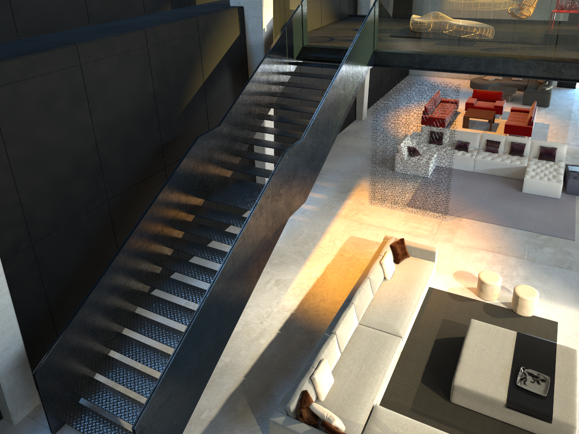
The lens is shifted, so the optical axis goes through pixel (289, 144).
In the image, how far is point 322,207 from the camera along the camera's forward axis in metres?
12.3

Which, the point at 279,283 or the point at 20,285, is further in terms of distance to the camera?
the point at 279,283

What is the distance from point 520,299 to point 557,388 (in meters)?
1.89

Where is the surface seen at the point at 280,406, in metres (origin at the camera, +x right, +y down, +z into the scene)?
(-0.12, 3.36, 6.36)

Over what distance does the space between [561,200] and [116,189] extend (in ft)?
33.7

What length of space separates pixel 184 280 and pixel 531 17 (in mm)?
21250

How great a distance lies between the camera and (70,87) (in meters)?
7.23

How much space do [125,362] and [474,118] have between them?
14161 millimetres

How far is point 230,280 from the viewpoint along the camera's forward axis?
6.93 m

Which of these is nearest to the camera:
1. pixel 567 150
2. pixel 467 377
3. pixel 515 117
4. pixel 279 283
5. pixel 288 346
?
pixel 467 377

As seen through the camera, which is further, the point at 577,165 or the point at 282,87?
the point at 577,165

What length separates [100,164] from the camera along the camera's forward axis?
794cm

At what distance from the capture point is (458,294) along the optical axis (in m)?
9.10

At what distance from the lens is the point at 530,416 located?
639 centimetres

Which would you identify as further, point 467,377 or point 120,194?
point 120,194

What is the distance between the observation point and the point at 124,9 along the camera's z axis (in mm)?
9567

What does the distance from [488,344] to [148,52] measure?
7.16 metres

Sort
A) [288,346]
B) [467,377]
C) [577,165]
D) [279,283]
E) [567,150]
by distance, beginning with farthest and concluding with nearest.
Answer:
1. [567,150]
2. [577,165]
3. [279,283]
4. [288,346]
5. [467,377]

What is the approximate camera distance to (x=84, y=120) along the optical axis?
7.53 m

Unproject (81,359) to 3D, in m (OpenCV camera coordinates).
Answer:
(-2.94, 3.04, 7.01)

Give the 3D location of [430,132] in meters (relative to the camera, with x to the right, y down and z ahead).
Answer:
(4.16, -0.36, 14.64)

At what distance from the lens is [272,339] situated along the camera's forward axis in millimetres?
8256

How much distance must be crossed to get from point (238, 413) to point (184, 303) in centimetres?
264
